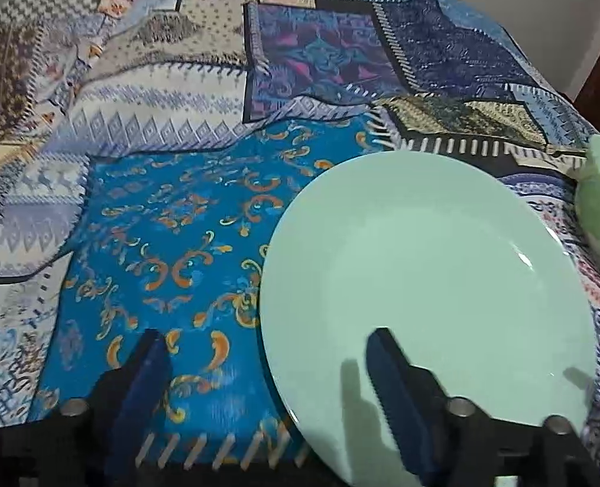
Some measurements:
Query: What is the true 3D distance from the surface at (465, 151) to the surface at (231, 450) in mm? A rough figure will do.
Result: It's about 219 mm.
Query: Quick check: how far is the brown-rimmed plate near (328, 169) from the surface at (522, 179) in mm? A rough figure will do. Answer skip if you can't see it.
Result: skip
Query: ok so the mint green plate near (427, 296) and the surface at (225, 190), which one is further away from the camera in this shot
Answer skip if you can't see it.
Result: My answer is the surface at (225, 190).
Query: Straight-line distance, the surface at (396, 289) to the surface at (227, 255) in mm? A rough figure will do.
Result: I'd say 78 mm.
